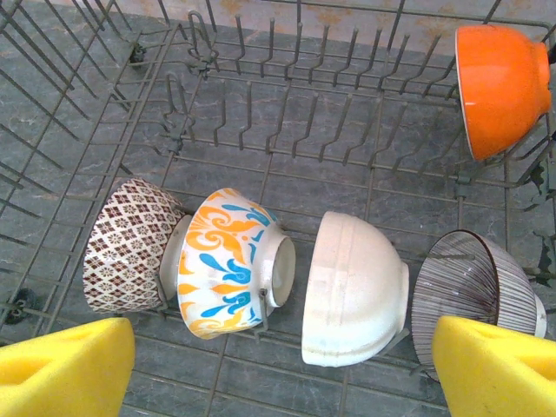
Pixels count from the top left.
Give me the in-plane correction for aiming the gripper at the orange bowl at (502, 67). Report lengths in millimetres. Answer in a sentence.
Before approaching the orange bowl, the arm must first move 167 millimetres to the right and 55 millimetres up.
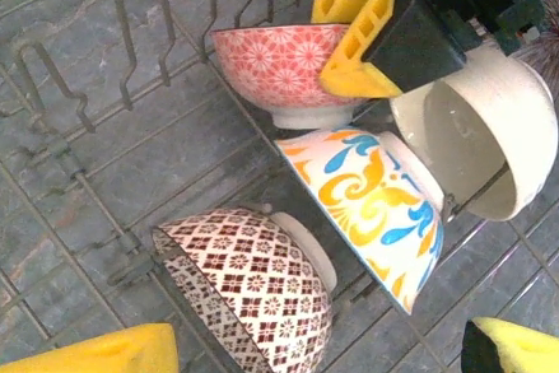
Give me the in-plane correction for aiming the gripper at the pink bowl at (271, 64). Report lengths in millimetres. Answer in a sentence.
Before approaching the pink bowl at (271, 64), the arm must first move 25 millimetres to the left and 5 millimetres up.
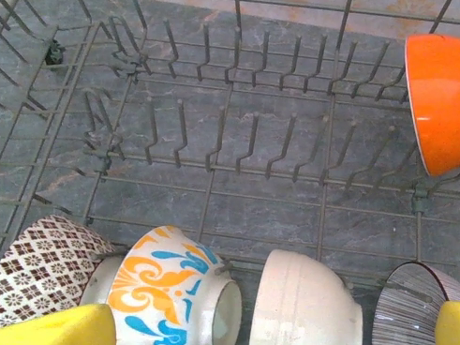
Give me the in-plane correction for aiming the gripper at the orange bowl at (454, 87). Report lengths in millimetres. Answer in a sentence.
Before approaching the orange bowl, the arm must first move 129 millimetres to the right and 19 millimetres up.
